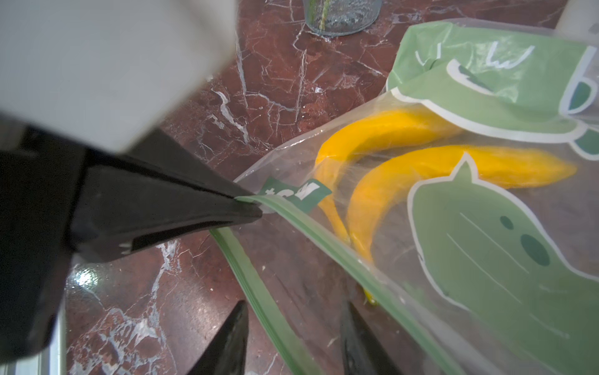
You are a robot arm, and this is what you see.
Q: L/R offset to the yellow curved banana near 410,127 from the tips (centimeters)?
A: right by 9.8
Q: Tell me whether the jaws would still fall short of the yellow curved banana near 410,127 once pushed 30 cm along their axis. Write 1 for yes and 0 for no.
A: 0
